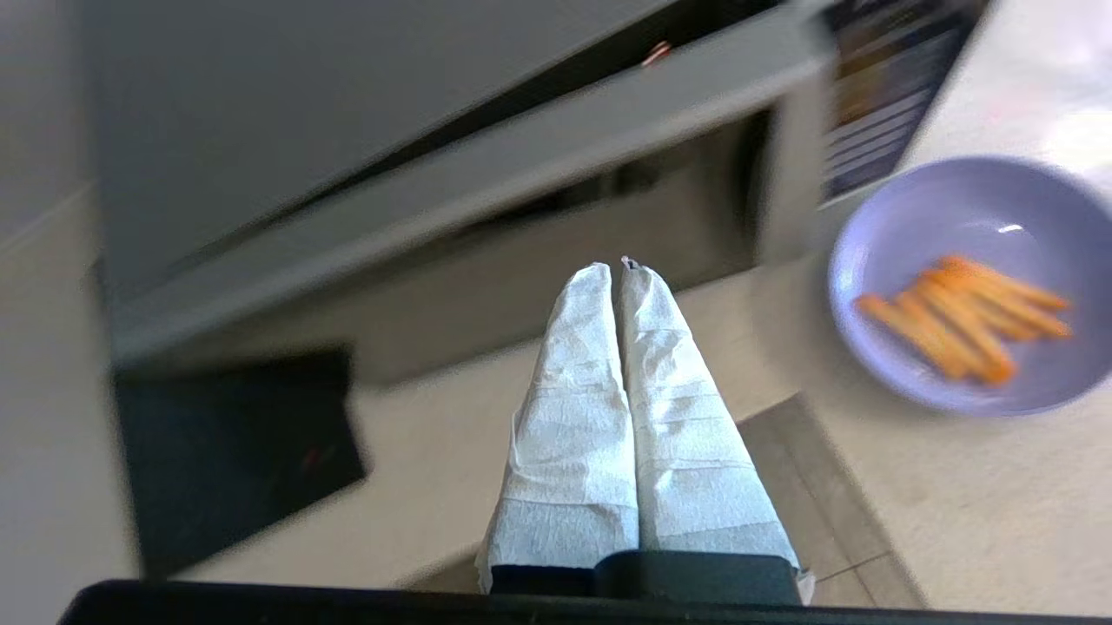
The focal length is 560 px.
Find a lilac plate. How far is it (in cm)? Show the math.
Location: (997, 211)
Edges: (970, 158), (970, 413)
Span in the image = 413 - 158 = 255 px
True span ~ 19.3 cm
Distance from the camera = focal length * true span / span in the image = 560 * 19.3 / 255 = 42.4 cm
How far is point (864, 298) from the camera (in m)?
0.442
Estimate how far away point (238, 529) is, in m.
0.548
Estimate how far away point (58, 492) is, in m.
0.623
